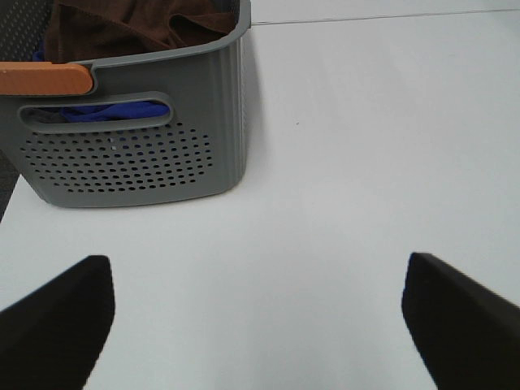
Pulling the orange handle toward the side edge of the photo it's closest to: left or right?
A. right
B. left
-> B. left
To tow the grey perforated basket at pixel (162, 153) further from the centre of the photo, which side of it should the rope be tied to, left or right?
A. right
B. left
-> B. left
